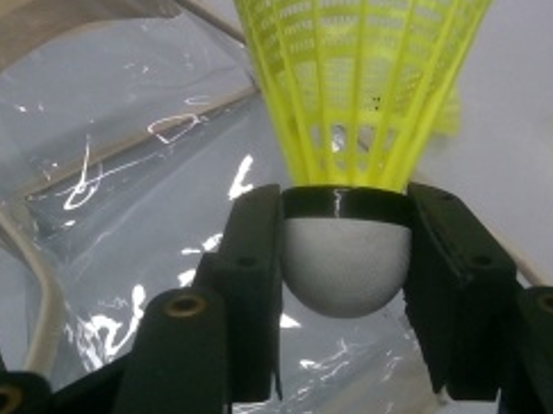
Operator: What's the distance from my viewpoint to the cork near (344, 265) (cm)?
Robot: The cork near (344, 265) sits about 9.2 centimetres away.
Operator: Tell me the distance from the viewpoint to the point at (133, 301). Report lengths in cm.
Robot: Roughly 34.5 centimetres.
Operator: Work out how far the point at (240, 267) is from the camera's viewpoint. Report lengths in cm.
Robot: Maybe 7.7 centimetres.
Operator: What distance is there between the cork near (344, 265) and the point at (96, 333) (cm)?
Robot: approx 28.9 centimetres
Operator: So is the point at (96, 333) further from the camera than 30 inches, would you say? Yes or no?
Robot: No
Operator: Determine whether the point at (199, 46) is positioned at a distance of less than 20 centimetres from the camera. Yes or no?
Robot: No
